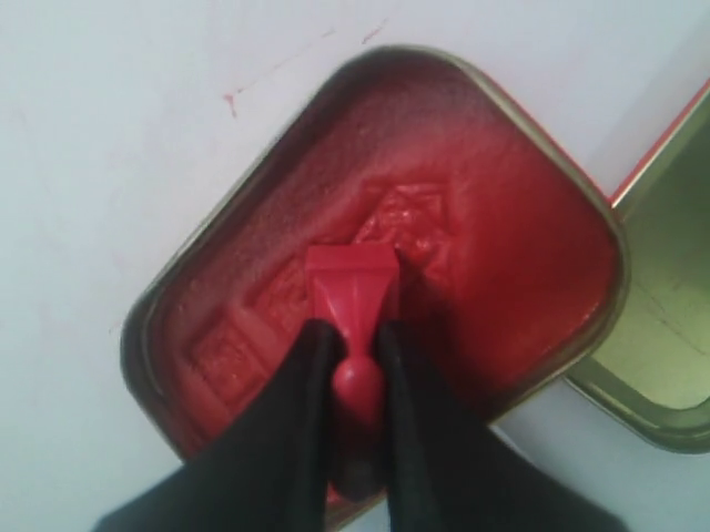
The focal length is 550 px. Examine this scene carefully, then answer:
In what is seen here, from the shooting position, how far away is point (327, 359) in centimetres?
10.1

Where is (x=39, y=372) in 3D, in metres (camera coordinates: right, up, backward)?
(-0.105, -0.044, -0.185)

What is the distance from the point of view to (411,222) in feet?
0.442

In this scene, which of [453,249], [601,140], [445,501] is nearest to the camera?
[445,501]

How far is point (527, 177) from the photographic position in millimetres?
137

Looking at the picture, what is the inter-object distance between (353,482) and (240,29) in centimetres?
12.7

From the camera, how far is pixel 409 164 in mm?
135

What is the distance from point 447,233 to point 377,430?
0.180 ft

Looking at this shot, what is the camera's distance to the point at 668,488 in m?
0.189

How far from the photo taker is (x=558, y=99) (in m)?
0.166

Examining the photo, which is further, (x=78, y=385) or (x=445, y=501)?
(x=78, y=385)

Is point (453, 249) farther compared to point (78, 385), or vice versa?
point (78, 385)

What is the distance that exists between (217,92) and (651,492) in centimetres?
19.6

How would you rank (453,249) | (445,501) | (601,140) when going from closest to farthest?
(445,501), (453,249), (601,140)

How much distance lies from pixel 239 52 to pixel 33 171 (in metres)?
0.073

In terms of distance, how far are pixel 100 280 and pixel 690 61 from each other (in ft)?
0.635

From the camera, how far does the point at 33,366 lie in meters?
0.184

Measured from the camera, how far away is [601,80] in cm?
16.6

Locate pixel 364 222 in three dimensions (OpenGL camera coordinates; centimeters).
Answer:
(0.3, 0.5, -13.6)

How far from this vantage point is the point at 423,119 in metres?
0.135

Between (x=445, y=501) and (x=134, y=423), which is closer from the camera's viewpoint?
(x=445, y=501)

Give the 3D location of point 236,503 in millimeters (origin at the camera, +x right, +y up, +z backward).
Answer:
(-13, -29, -60)

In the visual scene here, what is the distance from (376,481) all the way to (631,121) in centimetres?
13.2
